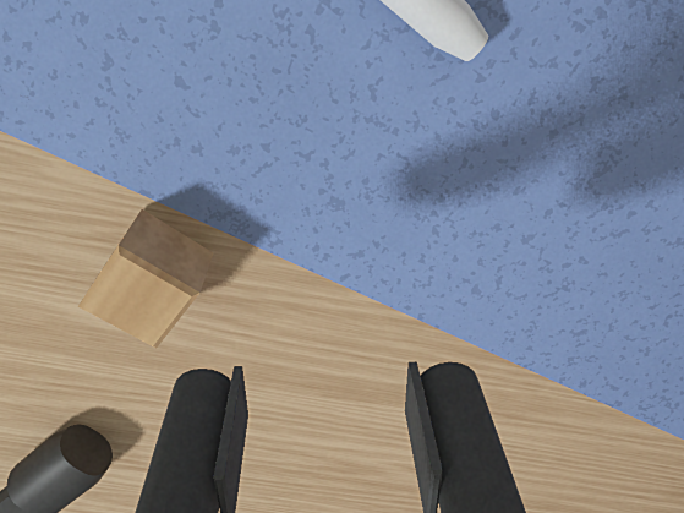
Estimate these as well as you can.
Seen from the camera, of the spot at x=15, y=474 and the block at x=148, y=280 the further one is the spot at x=15, y=474.
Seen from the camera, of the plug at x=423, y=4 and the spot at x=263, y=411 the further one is the spot at x=263, y=411.
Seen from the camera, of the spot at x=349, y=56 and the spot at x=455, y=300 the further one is the spot at x=455, y=300.
